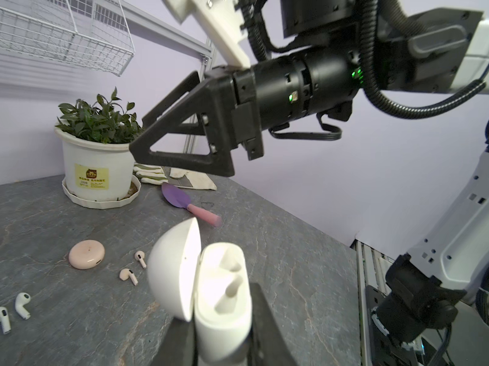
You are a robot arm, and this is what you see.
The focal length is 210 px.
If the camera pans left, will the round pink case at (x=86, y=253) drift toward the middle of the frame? yes
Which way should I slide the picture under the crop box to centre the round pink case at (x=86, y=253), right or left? right
